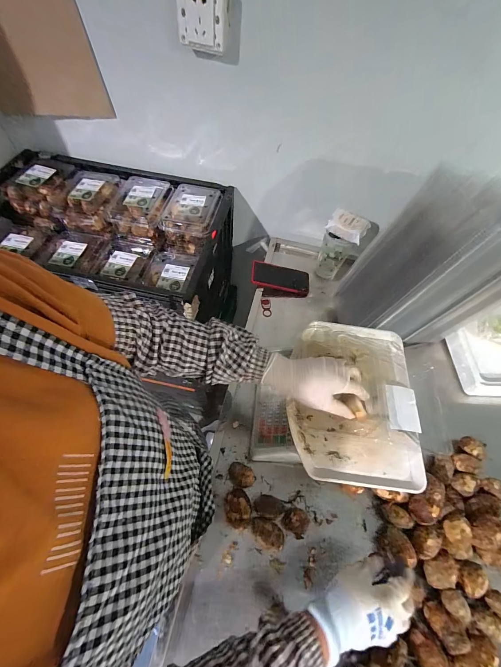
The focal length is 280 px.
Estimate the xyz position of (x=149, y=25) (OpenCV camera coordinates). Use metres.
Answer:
(-0.210, -0.640, 0.588)

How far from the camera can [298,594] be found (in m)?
0.476

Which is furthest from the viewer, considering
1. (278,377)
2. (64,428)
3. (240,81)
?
(240,81)

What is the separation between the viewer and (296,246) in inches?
34.86

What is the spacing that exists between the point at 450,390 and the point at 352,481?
42.4 centimetres

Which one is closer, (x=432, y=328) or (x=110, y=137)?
(x=432, y=328)

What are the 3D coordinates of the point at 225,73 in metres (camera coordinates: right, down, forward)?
(-0.048, -0.510, 0.557)

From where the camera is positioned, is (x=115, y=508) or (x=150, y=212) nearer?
(x=115, y=508)

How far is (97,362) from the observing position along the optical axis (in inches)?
10.31

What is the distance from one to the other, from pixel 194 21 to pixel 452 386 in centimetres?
93.1

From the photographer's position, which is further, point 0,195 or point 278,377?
point 0,195

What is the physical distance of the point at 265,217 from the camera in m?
0.829

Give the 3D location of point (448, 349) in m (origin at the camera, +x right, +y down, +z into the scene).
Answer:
(0.508, 0.040, 0.728)

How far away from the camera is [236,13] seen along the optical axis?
465 mm

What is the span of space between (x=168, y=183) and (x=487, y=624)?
1103mm

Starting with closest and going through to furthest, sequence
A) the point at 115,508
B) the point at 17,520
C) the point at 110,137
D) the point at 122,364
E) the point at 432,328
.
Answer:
the point at 17,520 < the point at 115,508 < the point at 122,364 < the point at 432,328 < the point at 110,137

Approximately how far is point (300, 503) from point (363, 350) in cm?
32.1

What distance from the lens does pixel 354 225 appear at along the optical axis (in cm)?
68.3

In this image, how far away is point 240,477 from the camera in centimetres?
51.7

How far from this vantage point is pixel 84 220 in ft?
2.308

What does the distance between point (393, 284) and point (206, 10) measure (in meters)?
0.585

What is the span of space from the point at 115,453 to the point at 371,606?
0.376 meters

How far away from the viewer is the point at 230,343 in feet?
1.375
